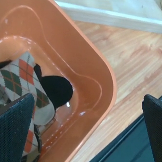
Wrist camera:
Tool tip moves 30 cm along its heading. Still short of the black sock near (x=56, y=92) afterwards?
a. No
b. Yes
a.

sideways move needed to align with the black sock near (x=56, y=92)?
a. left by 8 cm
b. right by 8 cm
a.

